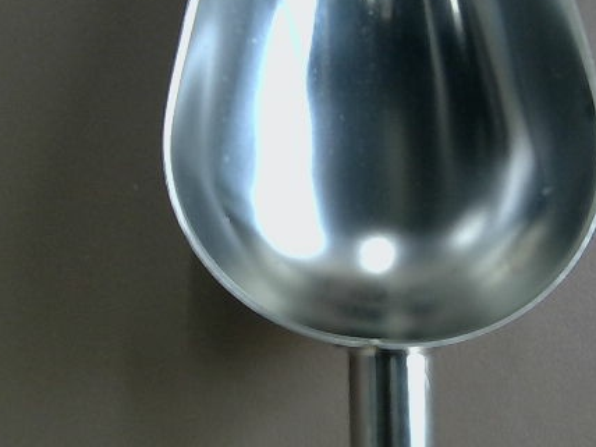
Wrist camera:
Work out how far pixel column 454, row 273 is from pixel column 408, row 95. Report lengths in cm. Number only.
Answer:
4.4
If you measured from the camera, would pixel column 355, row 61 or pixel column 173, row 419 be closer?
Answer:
pixel column 355, row 61
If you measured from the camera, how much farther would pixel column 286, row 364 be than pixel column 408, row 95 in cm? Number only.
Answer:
3.2
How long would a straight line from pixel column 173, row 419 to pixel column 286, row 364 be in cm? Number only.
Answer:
3.5
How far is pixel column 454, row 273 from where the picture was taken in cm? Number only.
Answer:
13.2
